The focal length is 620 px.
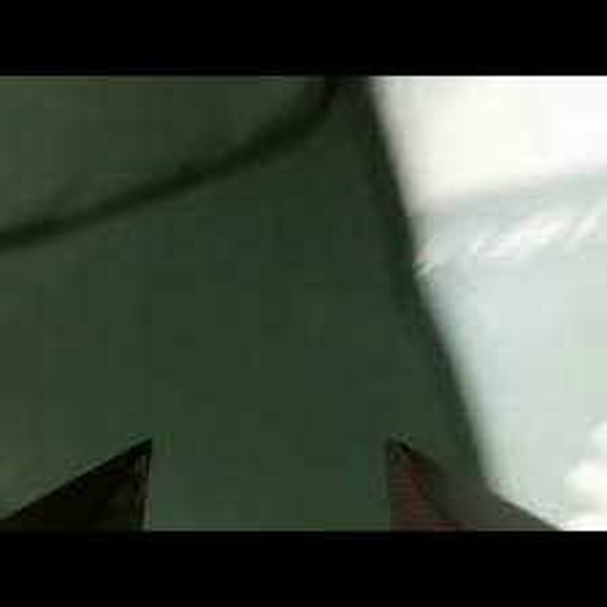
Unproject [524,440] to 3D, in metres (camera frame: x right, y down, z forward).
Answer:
(0.100, 0.039, 0.238)

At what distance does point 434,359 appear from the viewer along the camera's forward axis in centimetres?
24.7

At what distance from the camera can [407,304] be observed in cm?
24.6

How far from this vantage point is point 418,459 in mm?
177

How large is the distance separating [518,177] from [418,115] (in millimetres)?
41

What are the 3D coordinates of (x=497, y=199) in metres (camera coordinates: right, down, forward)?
(0.081, -0.048, 0.214)

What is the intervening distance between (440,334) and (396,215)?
4.9 cm

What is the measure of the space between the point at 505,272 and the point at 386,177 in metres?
0.056

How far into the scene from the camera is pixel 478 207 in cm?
21.8

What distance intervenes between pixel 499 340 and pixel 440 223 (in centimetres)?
4.9

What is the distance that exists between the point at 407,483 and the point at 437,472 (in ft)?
0.034

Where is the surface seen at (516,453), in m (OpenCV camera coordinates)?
(0.098, 0.045, 0.241)

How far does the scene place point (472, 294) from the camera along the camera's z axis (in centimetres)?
23.0

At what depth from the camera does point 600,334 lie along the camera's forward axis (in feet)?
0.698

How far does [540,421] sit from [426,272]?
0.230 feet

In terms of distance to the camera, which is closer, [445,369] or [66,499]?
[66,499]

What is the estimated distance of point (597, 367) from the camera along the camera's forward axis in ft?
0.711

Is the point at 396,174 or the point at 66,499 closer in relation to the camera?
the point at 66,499

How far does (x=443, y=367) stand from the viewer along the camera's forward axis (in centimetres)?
24.6

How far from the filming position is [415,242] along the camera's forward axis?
0.235 metres

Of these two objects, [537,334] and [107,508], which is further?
[537,334]
